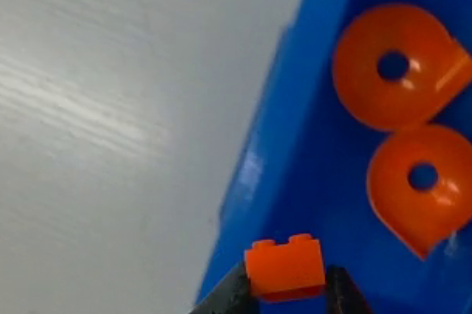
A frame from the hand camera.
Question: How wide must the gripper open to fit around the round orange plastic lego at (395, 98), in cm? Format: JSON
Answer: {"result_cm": 4.8}

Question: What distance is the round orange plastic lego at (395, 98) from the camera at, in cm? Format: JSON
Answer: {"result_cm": 24.2}

